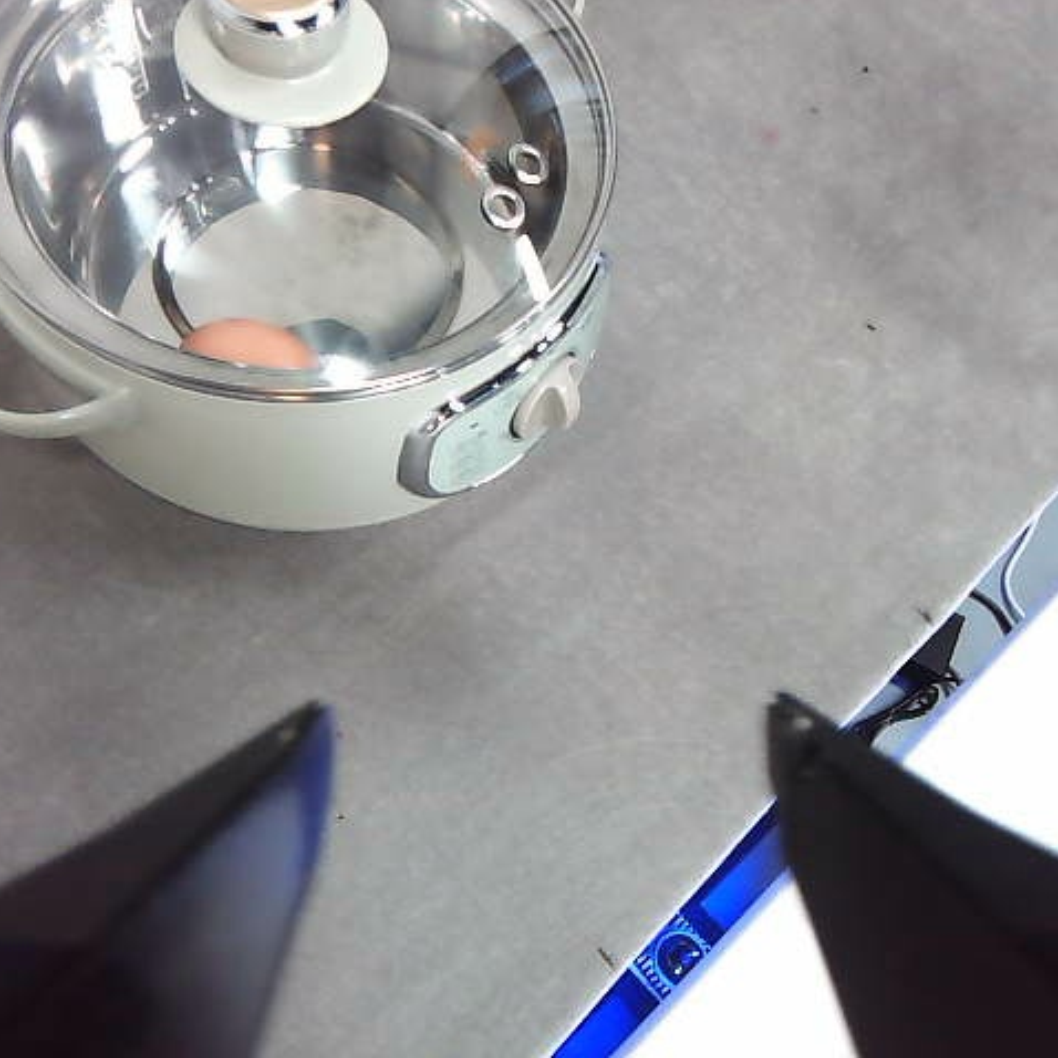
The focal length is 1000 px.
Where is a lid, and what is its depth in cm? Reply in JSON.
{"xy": [257, 195], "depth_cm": 48.9}
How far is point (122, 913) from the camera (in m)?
0.081
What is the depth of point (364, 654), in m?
0.439
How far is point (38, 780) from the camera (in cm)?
40.2
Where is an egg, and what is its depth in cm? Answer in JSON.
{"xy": [257, 344], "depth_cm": 37.4}
